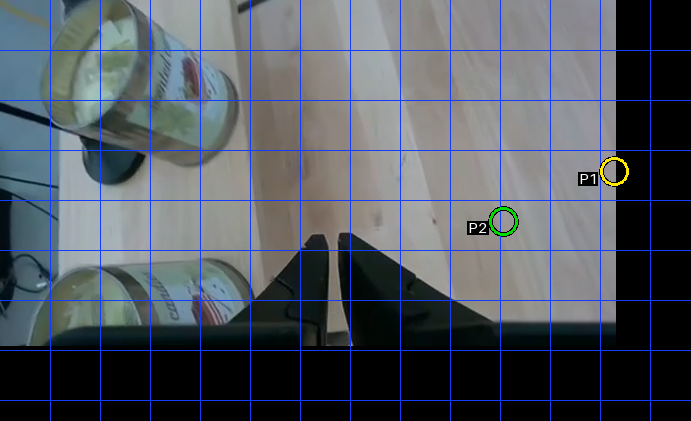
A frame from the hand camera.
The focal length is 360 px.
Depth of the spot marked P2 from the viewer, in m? about 0.300 meters
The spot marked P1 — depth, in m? about 0.279 meters
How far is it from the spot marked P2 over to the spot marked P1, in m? about 0.085 meters
